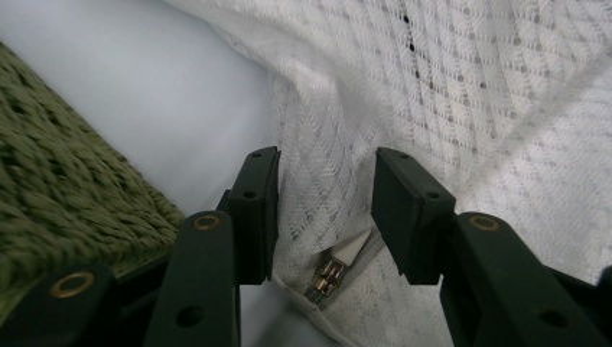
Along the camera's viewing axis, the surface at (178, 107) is 12.7 centimetres out.
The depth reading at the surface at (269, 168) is 8.9 centimetres.
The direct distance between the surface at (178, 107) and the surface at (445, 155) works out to 10.4 centimetres.
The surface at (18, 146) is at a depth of 7.2 centimetres.
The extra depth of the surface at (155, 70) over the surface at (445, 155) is 2.1 centimetres.
